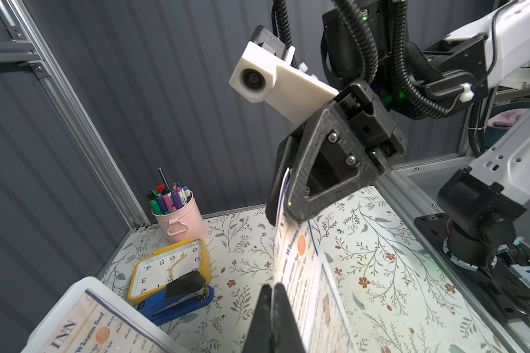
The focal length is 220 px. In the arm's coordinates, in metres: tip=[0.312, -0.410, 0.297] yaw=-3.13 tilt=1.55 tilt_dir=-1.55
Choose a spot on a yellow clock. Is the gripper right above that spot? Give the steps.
Yellow clock: at (182, 258)
Where the gripper would land: below the image
Gap right in the image ≈ -0.246 m
Gap up in the image ≈ 0.265 m
Image right, in the arm's axes = (cos(yaw), sin(yaw)) = (cos(-3.13), sin(-3.13)) = (-1.000, -0.012)
Image up, in the arm's axes = (-sin(yaw), cos(yaw)) = (0.012, -1.000)
Move = gap right × image right + gap up × image up = -0.246 × (-1.000, -0.012) + 0.265 × (0.012, -1.000) = (0.249, -0.262) m
Target = tip + move = (0.312, -0.410) + (0.249, -0.262) = (0.561, -0.672) m
Length of the move = √(0.249² + (-0.262)²) = 0.361 m
Lined up (within 0.02 m)? 0.361 ≥ 0.02, so no
